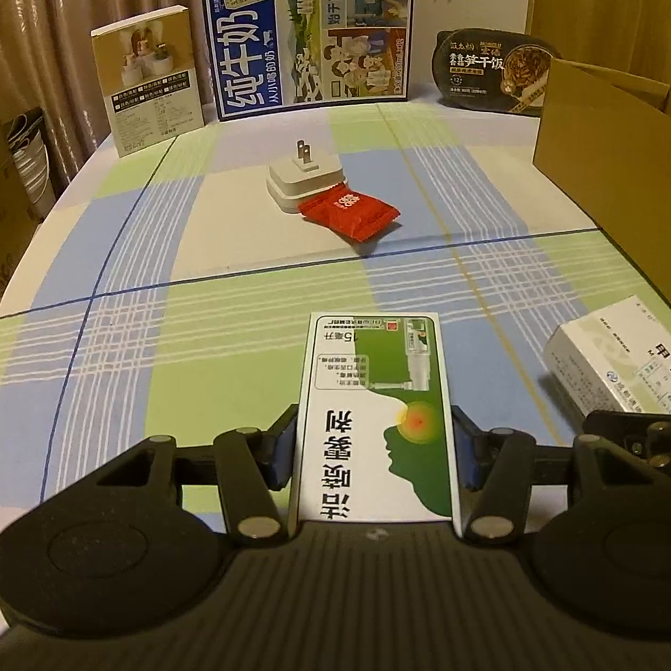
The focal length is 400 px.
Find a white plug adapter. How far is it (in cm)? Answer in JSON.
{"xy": [307, 183], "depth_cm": 31.2}
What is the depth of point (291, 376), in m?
0.217
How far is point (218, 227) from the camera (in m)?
0.313
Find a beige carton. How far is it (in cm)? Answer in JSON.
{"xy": [149, 79], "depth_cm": 38.1}
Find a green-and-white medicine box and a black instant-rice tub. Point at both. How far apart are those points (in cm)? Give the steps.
Green-and-white medicine box: pixel (379, 415), depth ≈ 13.3 cm
Black instant-rice tub: pixel (496, 71), depth ≈ 47.9 cm
Gap across the image ≈ 42.5 cm
Depth gap = 47.9 − 13.3 = 34.6 cm
Distance = √(gap across the image² + depth gap²) = √(42.5² + 34.6²) = 54.8 cm
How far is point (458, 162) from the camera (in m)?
0.396
